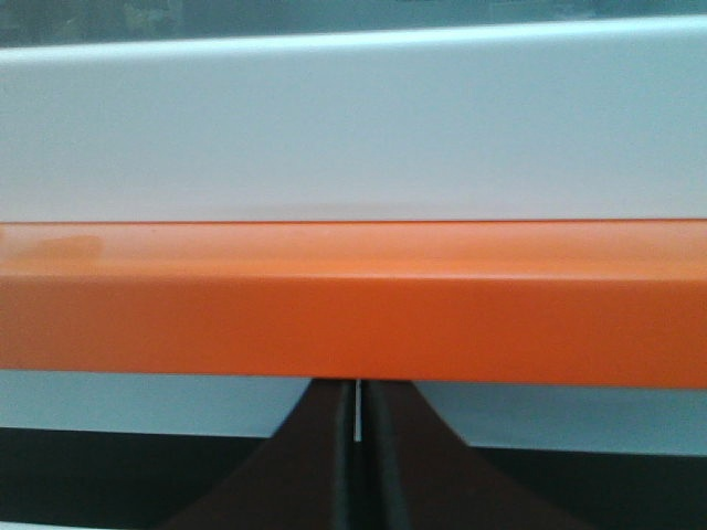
Which would the camera see as farther away: the surface at (272, 168) or the surface at (407, 459)?
=> The surface at (272, 168).
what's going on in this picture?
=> it's a close-up of a smooth orange bar running across the view in front of pale bluish-white and black bands, with dark gripper fingers pointing at it from the bottom.
Distance of the point at (355, 305) from the lens (millimetres)? A rough figure will do.
=> 94mm.
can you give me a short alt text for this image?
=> dark gripper fingertips close to a colorful horizontal bar on a pale background.
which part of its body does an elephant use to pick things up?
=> an elephant picks things up with its trunk.
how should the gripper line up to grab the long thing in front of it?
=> one finger above, one below
